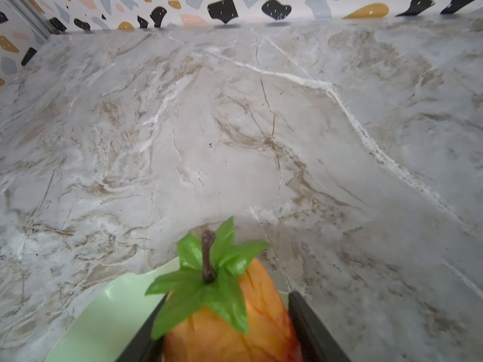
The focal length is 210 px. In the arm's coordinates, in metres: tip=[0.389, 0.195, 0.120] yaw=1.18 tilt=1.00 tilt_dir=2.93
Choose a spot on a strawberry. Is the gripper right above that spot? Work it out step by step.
Strawberry: pixel (230, 335)
Where the gripper would land: (230, 303)
Error right in the picture ~ 0.008 m
Error up in the picture ~ -0.009 m
Picture right, in the arm's axes = (cos(yaw), sin(yaw)) = (cos(1.18), sin(1.18)) = (0.381, 0.925)
Picture up, in the arm's axes = (-sin(yaw), cos(yaw)) = (-0.925, 0.381)
Move = error right * picture right + error up * picture up = 0.008 * (0.381, 0.925) + (-0.009) * (-0.925, 0.381) = (0.011, 0.004) m
Target = tip + move = (0.389, 0.195) + (0.011, 0.004) = (0.400, 0.199) m
Length of the move = sqrt(0.011**2 + 0.004**2) = 0.012 m
Lined up (within 0.02 m)? 0.012 < 0.02, so yes
